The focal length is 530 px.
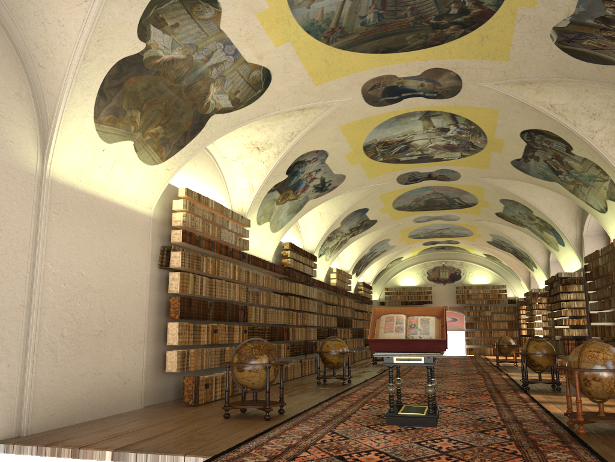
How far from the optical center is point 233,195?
1599cm

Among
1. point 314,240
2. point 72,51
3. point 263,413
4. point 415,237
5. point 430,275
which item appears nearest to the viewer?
point 72,51

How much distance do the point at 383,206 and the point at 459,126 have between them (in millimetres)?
8840

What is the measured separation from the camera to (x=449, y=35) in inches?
424

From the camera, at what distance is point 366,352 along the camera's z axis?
105 ft

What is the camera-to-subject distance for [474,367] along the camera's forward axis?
2378cm

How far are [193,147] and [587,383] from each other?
29.3ft

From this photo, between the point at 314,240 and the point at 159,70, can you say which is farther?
the point at 314,240

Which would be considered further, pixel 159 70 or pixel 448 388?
pixel 448 388

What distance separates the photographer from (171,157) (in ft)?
37.9

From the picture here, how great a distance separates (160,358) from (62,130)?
5.51 m

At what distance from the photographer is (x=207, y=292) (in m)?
12.9

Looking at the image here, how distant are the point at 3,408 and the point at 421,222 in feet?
78.4

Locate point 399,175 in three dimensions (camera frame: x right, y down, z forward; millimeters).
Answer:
(3486, -2497, 20270)

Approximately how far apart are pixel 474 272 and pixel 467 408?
2904 cm

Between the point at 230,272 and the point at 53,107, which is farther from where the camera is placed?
the point at 230,272

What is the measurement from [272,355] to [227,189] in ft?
23.9

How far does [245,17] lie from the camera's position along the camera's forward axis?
9451mm

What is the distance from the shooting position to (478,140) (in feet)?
53.3

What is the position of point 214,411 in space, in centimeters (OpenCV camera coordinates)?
(-185, 336, 1057)

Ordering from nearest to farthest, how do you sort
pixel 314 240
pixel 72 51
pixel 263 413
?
pixel 72 51, pixel 263 413, pixel 314 240

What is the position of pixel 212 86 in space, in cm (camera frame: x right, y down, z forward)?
(-193, -313, 1080)

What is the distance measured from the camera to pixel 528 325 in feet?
99.6
